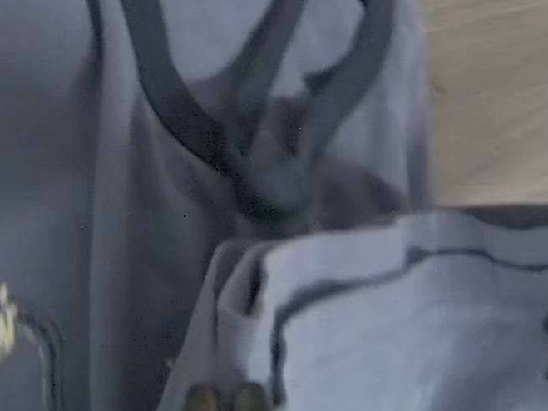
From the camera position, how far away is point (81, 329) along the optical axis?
17.0cm

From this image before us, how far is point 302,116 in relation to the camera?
0.712 ft

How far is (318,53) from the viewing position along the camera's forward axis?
0.224 meters

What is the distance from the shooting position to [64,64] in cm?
16.2

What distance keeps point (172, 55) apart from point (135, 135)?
0.029 meters

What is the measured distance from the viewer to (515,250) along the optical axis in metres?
0.203

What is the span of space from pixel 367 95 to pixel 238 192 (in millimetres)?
76

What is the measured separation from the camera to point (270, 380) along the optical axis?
0.134 metres

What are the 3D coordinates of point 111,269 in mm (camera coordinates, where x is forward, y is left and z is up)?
(172, 50, -17)

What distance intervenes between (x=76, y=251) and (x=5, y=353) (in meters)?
0.032

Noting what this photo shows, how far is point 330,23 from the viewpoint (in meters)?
0.227

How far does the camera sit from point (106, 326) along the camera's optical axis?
17.2cm

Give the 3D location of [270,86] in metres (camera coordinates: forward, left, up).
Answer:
(0.208, 0.002, 0.043)

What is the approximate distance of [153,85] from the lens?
0.179 meters

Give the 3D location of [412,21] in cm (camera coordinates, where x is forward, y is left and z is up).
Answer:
(26.1, -6.4, 8.2)

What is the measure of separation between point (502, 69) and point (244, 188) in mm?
206

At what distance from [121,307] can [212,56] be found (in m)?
0.085

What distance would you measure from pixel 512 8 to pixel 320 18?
175 mm
